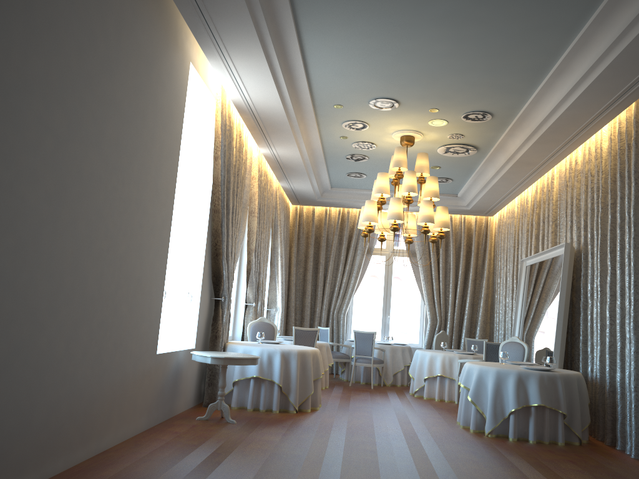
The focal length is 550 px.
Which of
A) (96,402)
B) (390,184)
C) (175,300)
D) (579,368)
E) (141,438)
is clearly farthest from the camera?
(390,184)

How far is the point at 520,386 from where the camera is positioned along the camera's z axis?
22.0 feet

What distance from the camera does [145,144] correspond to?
17.1 feet

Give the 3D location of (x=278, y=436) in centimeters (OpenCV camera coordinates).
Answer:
(-44, 208, 584)

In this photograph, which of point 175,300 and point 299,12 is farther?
point 175,300

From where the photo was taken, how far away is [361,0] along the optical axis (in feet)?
17.5

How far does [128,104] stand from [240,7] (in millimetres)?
1386

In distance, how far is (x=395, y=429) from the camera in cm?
676

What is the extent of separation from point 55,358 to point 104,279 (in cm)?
84

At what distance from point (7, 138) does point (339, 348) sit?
10.7 meters

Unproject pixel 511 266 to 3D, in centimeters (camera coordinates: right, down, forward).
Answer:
(413, 57, 1192)

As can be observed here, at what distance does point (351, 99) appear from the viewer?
7.71m

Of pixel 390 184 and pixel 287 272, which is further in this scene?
pixel 287 272

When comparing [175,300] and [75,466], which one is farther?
[175,300]

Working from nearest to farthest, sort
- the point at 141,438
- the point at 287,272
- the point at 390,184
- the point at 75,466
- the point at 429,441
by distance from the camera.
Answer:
the point at 75,466
the point at 141,438
the point at 429,441
the point at 390,184
the point at 287,272

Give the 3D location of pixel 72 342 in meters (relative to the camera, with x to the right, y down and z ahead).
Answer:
(-1.84, 0.77, 4.11)

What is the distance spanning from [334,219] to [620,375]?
27.3 ft

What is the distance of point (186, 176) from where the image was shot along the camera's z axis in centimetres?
756

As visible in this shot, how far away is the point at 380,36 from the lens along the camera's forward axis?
5.97m

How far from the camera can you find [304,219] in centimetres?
1407

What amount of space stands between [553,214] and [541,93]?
3.10 metres

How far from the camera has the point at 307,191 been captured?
1230 cm

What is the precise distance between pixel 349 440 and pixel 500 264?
26.4 ft
